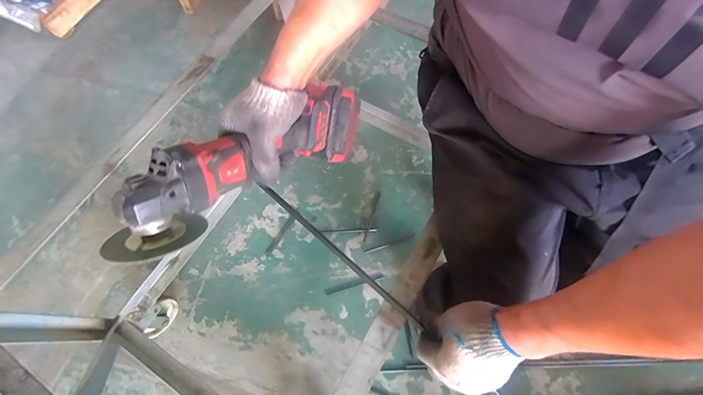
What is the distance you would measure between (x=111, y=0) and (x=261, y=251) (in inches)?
57.64

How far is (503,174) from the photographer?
1.366 ft

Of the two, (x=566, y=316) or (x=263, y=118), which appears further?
(x=263, y=118)

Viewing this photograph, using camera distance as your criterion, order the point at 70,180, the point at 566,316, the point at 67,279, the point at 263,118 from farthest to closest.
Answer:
the point at 70,180 → the point at 67,279 → the point at 263,118 → the point at 566,316

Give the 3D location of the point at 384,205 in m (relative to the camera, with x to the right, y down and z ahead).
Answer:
(0.110, 0.028, 1.142)

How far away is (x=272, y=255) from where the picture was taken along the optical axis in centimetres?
109.7

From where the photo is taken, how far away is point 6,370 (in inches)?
19.02

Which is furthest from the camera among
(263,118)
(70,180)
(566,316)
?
(70,180)

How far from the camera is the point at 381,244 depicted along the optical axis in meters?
1.091

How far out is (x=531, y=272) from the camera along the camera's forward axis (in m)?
0.436

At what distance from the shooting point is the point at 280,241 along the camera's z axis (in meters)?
1.107

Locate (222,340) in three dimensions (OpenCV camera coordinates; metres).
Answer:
(-0.382, 0.425, 1.003)

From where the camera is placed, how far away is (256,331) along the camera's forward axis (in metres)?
1.007

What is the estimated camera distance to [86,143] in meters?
1.290

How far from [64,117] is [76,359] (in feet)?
3.038

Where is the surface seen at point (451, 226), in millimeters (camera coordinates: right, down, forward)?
(140, 41, 475)

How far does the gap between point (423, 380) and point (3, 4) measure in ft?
6.922

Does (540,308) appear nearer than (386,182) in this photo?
Yes

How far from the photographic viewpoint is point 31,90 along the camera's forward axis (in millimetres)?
1353

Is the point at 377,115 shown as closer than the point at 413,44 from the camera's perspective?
Yes

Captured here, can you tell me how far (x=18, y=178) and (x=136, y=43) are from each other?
71.3 centimetres

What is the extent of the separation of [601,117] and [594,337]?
0.198 m

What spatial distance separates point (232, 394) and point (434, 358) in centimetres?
79.2
